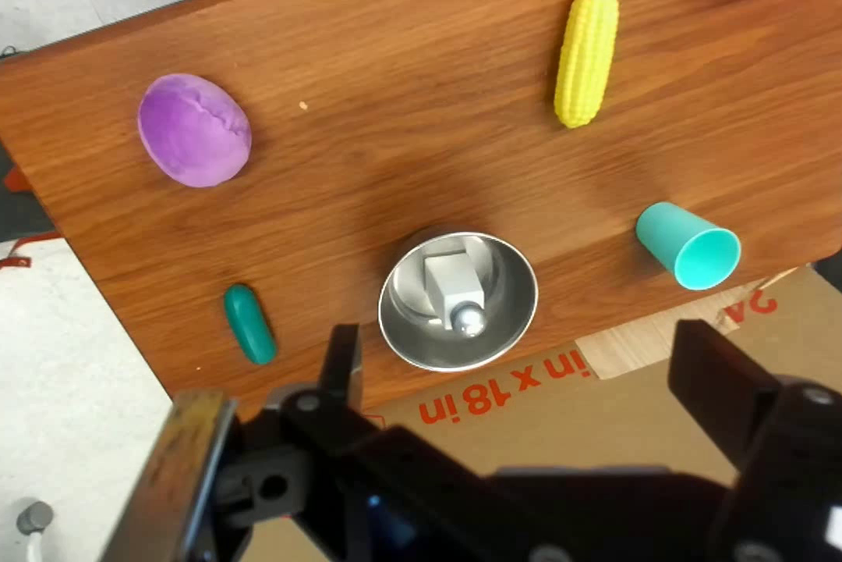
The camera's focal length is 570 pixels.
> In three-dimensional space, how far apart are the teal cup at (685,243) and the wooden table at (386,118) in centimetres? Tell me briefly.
It comes to 22.9 cm.
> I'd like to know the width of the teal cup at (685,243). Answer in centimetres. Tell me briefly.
The teal cup at (685,243): about 4.6 cm.
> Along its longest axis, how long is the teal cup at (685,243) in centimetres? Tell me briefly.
Probably 7.8 cm.
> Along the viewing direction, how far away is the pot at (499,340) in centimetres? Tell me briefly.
The pot at (499,340) sits about 46.4 cm away.
